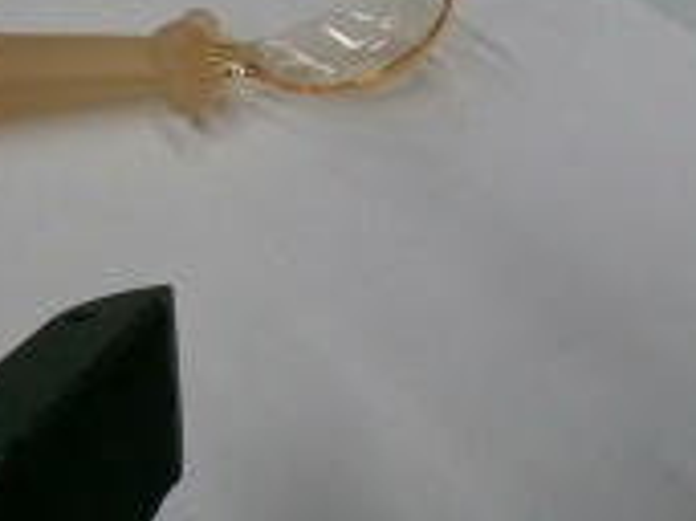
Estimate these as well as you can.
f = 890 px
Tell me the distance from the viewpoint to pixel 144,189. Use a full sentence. The z-distance from the camera to pixel 144,189 is 0.174 m.
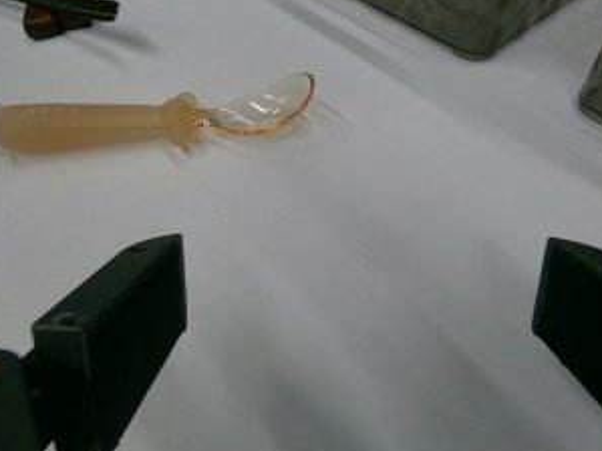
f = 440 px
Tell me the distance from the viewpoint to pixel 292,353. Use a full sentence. The z-distance from the camera to pixel 292,353 is 0.125 m.
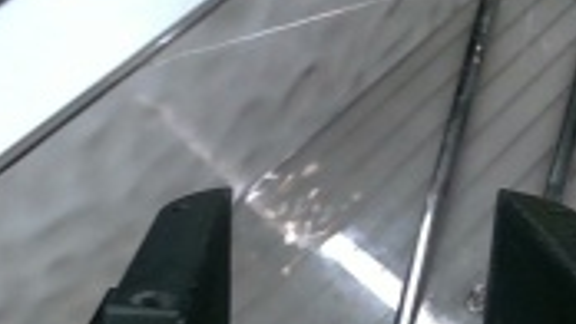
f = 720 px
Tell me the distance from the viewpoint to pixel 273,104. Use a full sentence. The z-distance from the camera to pixel 273,104 is 0.209 m.
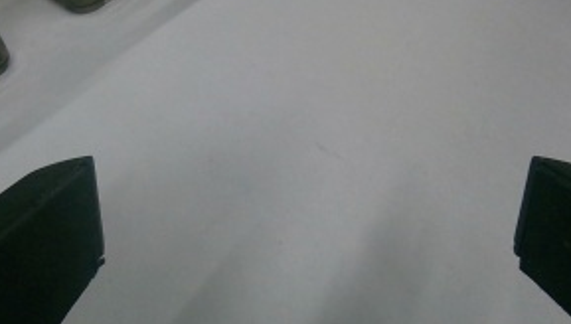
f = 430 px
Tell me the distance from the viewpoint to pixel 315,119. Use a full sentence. The z-distance from the camera to pixel 315,119 is 0.170 m.
